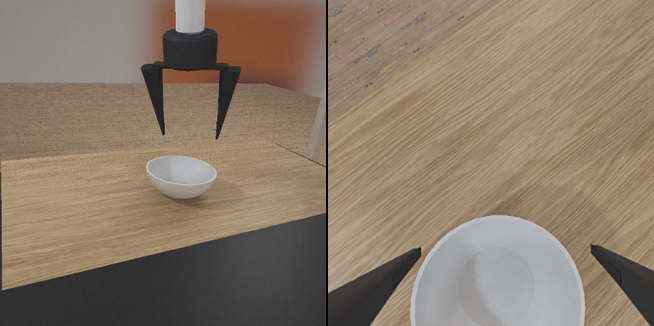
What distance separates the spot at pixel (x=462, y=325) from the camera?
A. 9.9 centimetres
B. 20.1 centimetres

B

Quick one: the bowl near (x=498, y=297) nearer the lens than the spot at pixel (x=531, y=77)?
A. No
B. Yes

B

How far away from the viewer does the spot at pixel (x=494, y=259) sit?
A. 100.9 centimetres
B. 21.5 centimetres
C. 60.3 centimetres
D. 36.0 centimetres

B

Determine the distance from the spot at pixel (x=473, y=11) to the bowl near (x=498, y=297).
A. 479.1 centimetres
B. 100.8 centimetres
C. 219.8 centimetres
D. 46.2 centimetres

B

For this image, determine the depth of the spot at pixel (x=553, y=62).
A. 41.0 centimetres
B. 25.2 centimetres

B

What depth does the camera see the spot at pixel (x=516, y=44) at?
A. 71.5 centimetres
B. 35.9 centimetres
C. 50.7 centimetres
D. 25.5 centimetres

D

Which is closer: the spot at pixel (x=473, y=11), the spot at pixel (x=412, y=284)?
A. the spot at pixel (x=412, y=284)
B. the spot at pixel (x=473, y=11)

A

